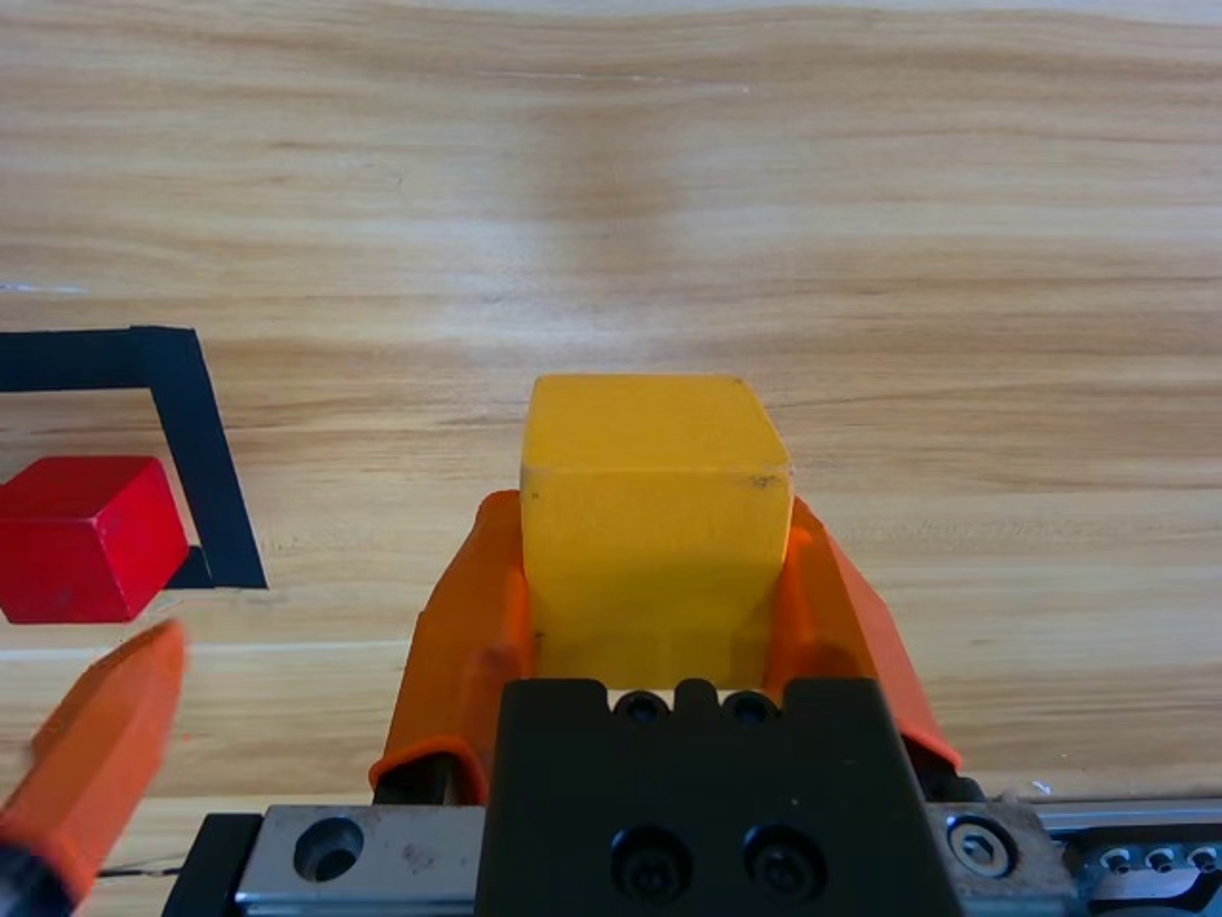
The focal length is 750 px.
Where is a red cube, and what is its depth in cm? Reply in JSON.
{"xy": [90, 526], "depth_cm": 21.6}
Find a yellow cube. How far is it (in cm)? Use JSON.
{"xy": [655, 476], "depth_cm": 11.0}
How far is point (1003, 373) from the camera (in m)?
0.25
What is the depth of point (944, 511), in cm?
27.5
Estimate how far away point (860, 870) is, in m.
0.06
